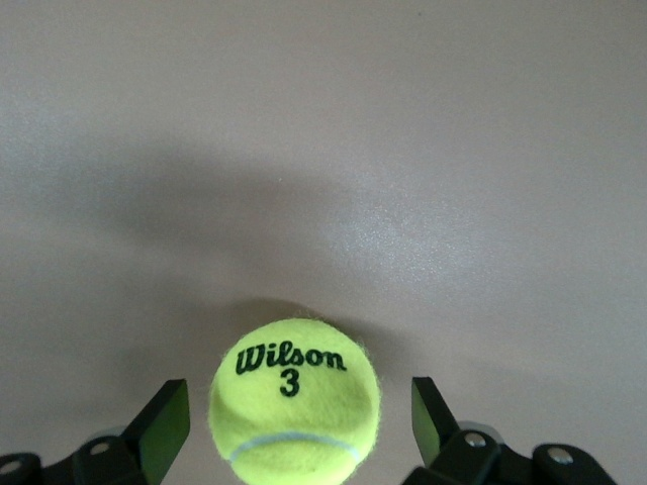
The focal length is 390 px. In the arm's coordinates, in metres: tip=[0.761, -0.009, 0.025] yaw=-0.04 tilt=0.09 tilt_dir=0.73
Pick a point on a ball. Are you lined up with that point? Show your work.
Ball: pixel (295, 394)
Where the gripper would land: (300, 386)
Error right in the image ≈ -0.001 m
Error up in the image ≈ 0.010 m, ignoring height (the point only appears below the landing spot because of the viewpoint)
Image right, in the arm's axes = (cos(yaw), sin(yaw)) = (cos(-0.04), sin(-0.04)) = (0.999, -0.040)
Image up, in the arm's axes = (-sin(yaw), cos(yaw)) = (0.040, 0.999)
Move = error right × image right + error up × image up = -0.001 × (0.999, -0.040) + 0.010 × (0.040, 0.999) = (-0.001, 0.010) m
Target = tip + move = (0.761, -0.009) + (-0.001, 0.010) = (0.760, 0.001) m
Length of the move = √((-0.001)² + 0.010²) = 0.010 m
Lined up (within 0.02 m)? 0.010 < 0.02, so yes
